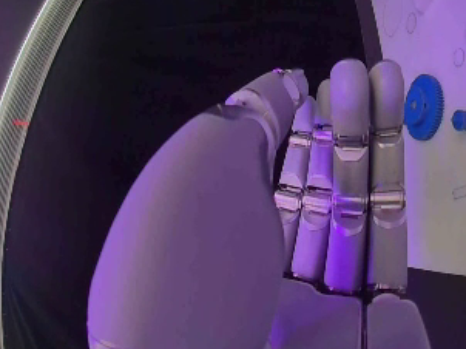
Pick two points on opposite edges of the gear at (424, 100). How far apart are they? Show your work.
Actual size ≈ 5.8 cm
Opposite edges: (424, 74), (424, 141)
Size in pixels = 141 − 74 = 67 px
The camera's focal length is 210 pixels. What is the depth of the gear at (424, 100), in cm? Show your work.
Distance from the camera = focal length × actual size / size in pixels = 210 × 5.8 / 67 = 18.2 cm
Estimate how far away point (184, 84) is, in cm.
76.9
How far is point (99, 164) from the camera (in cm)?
75.5
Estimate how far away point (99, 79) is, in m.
0.846
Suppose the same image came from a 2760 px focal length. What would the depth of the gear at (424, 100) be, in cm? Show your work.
Distance from the camera = focal length × actual size / size in pixels = 2760 × 5.8 / 67 = 238.9 cm
